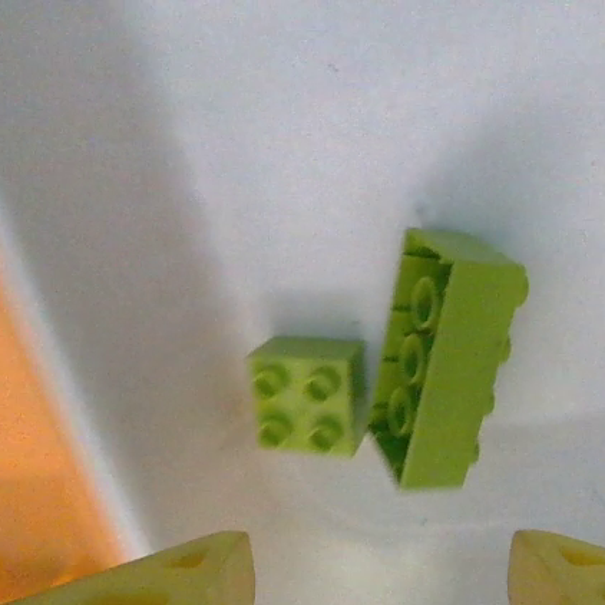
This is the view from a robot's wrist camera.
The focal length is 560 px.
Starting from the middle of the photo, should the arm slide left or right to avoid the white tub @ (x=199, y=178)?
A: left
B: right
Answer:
B
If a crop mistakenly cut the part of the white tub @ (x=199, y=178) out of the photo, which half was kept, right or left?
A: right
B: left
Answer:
A
